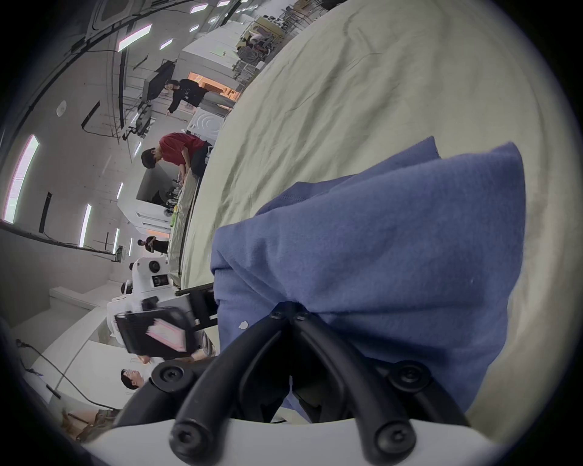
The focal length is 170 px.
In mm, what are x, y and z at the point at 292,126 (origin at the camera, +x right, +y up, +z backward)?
(1, 138, -195)

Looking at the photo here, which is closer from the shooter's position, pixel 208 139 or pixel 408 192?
pixel 408 192

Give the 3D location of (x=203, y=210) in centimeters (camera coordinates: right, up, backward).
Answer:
(-31.7, 8.5, -56.7)

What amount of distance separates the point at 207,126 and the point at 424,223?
3.070 m

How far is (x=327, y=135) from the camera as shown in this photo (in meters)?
0.142

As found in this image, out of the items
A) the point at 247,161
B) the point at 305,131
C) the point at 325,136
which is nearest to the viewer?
the point at 325,136

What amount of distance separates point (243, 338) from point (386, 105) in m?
0.178

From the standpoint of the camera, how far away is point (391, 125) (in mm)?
93

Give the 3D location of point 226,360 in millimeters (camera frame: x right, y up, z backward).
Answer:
(-28, -55, -58)

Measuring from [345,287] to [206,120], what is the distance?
315.2 cm

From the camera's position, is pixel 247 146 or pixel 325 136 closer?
pixel 325 136

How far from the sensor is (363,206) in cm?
8.0

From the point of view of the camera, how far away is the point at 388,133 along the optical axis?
9.4 centimetres

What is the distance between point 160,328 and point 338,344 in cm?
13.5

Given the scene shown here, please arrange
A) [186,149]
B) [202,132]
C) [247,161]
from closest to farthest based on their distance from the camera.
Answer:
1. [247,161]
2. [186,149]
3. [202,132]

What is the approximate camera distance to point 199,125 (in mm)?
2125

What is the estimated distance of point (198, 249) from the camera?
459 millimetres

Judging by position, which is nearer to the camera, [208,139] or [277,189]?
[277,189]

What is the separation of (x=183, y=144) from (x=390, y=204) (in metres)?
2.197

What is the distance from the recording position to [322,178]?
0.137 m

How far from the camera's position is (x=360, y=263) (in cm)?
8.2

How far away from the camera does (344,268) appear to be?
0.279 ft

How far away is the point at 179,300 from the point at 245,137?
1.147ft
